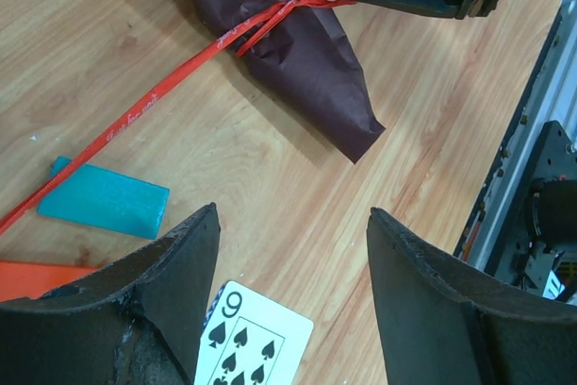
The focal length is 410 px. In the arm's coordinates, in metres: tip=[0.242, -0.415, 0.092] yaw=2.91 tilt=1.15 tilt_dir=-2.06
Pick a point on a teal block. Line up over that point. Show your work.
Teal block: at (102, 199)
Going straight down, the gripper lands at: (216, 224)
Gap right in the picture ≈ -0.058 m
Gap up in the picture ≈ 0.008 m
Picture right, in the arm's axes = (cos(yaw), sin(yaw)) = (cos(2.91), sin(2.91)) = (-0.973, 0.230)
Picture up, in the arm's axes = (-sin(yaw), cos(yaw)) = (-0.230, -0.973)
Move = gap right × picture right + gap up × picture up = -0.058 × (-0.973, 0.230) + 0.008 × (-0.230, -0.973) = (0.055, -0.021) m
New position = tip + move = (0.242, -0.415) + (0.055, -0.021) = (0.297, -0.436) m
Distance to move = √(0.055² + (-0.021)²) = 0.059 m
Lined up before moving (within 0.02 m)? 0.059 ≥ 0.02, so no
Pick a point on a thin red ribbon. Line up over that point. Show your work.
Thin red ribbon: at (268, 18)
Going straight down, the gripper lands at: (216, 224)
Gap right in the picture ≈ 0.010 m
Gap up in the picture ≈ 0.106 m
Picture right, in the arm's axes = (cos(yaw), sin(yaw)) = (cos(2.91), sin(2.91)) = (-0.973, 0.230)
Picture up, in the arm's axes = (-sin(yaw), cos(yaw)) = (-0.230, -0.973)
Move = gap right × picture right + gap up × picture up = 0.010 × (-0.973, 0.230) + 0.106 × (-0.230, -0.973) = (-0.034, -0.101) m
New position = tip + move = (0.242, -0.415) + (-0.034, -0.101) = (0.208, -0.516) m
Distance to move = √((-0.034)² + (-0.101)²) = 0.107 m
Lined up before moving (within 0.02 m)? 0.107 ≥ 0.02, so no
